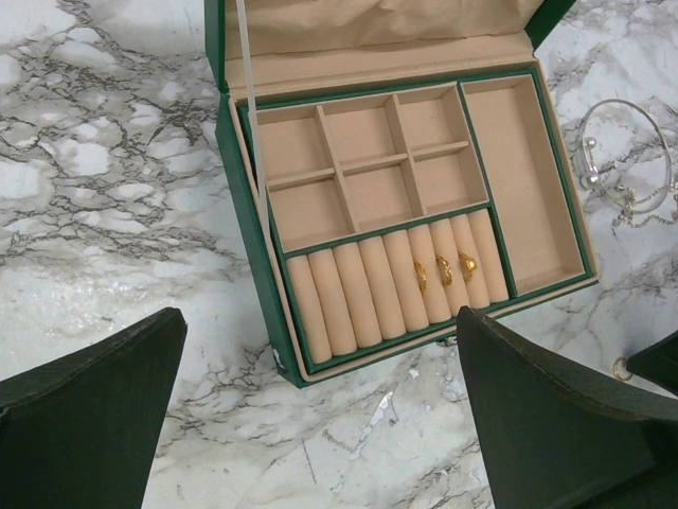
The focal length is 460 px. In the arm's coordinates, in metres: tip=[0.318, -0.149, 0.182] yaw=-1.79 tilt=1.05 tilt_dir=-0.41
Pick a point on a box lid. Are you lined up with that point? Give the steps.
Box lid: at (216, 29)
Going straight down, the gripper lands at: (250, 325)
Error right in the image: about -0.033 m
Error up in the image: about 0.142 m
Image right, in the arm's axes = (cos(yaw), sin(yaw)) = (cos(-1.79), sin(-1.79)) = (-0.217, -0.976)
Image up, in the arm's axes = (-sin(yaw), cos(yaw)) = (0.976, -0.217)
Move = error right * image right + error up * image up = -0.033 * (-0.217, -0.976) + 0.142 * (0.976, -0.217) = (0.146, 0.001) m
New position = tip + move = (0.318, -0.149) + (0.146, 0.001) = (0.464, -0.148) m
Length of the move = sqrt(0.146^2 + 0.001^2) = 0.146 m
Lined up (within 0.02 m)? 0.146 >= 0.02, so no
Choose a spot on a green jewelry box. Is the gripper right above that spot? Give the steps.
Green jewelry box: at (425, 214)
Going straight down, the gripper lands at: (250, 325)
Error right in the image: about 0.101 m
Error up in the image: about 0.068 m
Image right, in the arm's axes = (cos(yaw), sin(yaw)) = (cos(-1.79), sin(-1.79)) = (-0.217, -0.976)
Image up, in the arm's axes = (-sin(yaw), cos(yaw)) = (0.976, -0.217)
Move = error right * image right + error up * image up = 0.101 * (-0.217, -0.976) + 0.068 * (0.976, -0.217) = (0.044, -0.113) m
New position = tip + move = (0.318, -0.149) + (0.044, -0.113) = (0.362, -0.262) m
Length of the move = sqrt(0.044^2 + (-0.113)^2) = 0.121 m
Lined up (within 0.02 m)? 0.121 >= 0.02, so no
